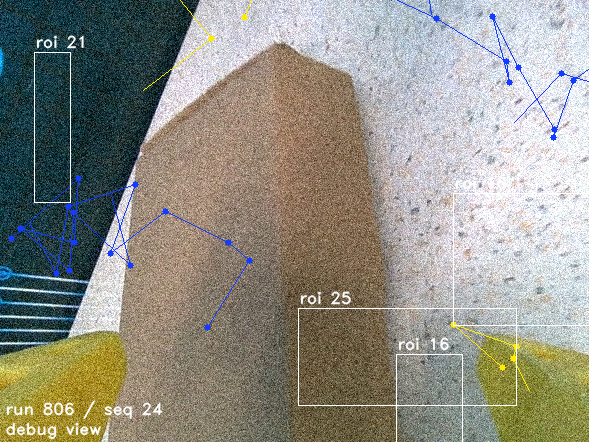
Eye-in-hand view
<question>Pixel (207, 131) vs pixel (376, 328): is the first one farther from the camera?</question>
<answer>Yes</answer>
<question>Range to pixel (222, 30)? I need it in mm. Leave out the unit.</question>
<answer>357</answer>
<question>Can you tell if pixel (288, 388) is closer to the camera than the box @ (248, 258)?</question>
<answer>Yes</answer>
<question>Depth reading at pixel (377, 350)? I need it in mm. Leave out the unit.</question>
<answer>157</answer>
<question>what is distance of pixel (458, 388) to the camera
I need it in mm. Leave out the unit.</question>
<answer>146</answer>
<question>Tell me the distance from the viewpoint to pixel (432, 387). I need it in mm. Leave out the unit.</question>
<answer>153</answer>
